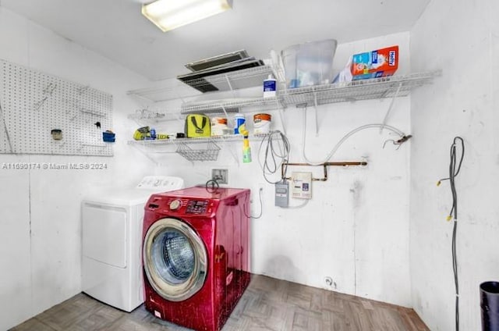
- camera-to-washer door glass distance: 1.73 metres
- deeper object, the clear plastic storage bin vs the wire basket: the wire basket
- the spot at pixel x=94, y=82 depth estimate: 2.01 metres
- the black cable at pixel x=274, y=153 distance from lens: 2.07 metres
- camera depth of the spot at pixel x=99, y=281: 1.78 metres
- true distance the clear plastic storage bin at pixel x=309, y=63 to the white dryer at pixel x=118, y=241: 1.87 metres
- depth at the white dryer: 1.67 metres
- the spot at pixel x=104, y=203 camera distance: 1.74 metres
